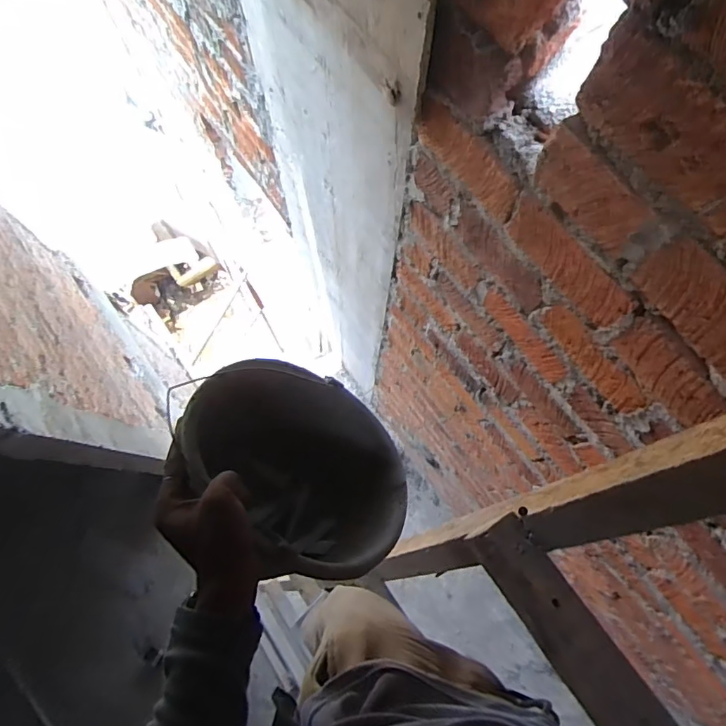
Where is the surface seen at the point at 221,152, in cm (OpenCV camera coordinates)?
(-69.9, -104.4, 255.1)

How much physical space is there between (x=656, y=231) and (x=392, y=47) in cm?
42.6

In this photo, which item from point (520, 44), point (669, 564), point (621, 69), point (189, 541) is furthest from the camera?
point (669, 564)

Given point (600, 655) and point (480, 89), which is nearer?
point (600, 655)

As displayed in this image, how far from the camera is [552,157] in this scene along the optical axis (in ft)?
1.960

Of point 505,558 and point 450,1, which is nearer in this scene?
point 505,558

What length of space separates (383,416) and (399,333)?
116.0 centimetres

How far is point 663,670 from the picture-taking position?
1.430 metres

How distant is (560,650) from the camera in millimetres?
484

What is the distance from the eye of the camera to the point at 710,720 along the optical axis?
1.356m

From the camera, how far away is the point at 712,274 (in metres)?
0.517

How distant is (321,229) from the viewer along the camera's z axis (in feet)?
5.563

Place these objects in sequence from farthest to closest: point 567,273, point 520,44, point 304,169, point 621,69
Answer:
point 304,169, point 567,273, point 520,44, point 621,69

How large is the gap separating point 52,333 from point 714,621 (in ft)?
7.881

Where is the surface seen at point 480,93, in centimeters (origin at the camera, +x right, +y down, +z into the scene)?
(14.6, -33.5, 64.0)

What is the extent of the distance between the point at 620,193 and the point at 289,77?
2.723 ft

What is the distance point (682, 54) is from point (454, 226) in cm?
48.0

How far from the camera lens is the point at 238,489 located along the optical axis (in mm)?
461

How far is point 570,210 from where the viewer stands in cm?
62.1

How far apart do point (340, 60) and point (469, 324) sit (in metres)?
0.556

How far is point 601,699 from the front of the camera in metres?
0.473

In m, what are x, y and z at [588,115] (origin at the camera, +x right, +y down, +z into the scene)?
(0.231, -0.254, 0.527)
